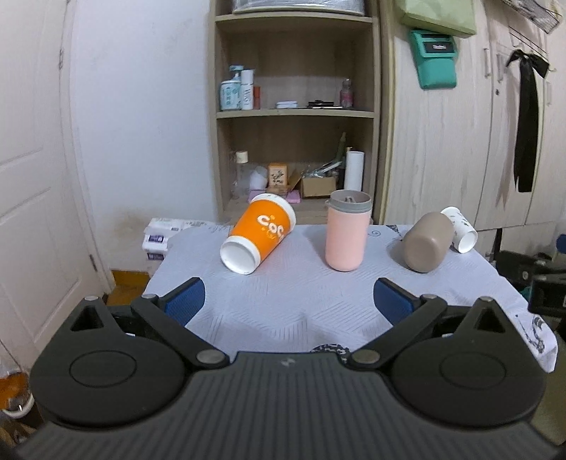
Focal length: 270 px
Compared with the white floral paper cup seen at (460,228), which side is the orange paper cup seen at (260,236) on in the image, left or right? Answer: Left
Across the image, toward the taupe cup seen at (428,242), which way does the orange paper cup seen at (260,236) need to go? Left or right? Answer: Right
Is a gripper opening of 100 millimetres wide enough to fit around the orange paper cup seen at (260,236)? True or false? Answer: True
